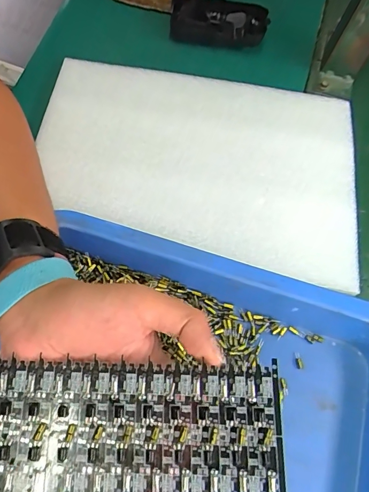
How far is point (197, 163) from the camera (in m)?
0.379
